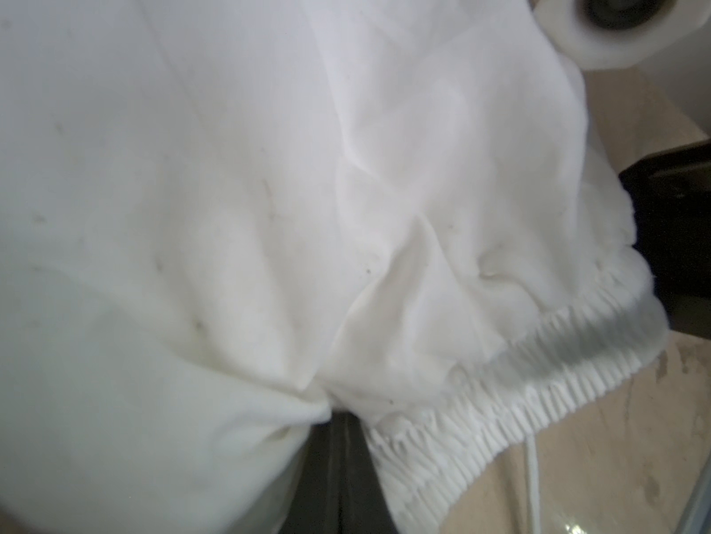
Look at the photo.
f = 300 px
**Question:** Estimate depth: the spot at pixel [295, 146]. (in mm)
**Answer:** 85

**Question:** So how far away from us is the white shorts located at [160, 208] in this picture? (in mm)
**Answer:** 79

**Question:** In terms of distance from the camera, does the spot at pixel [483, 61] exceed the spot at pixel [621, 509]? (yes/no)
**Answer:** No.

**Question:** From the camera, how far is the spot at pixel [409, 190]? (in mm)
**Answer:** 93

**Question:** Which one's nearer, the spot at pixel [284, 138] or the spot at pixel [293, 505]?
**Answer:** spot at pixel [293, 505]

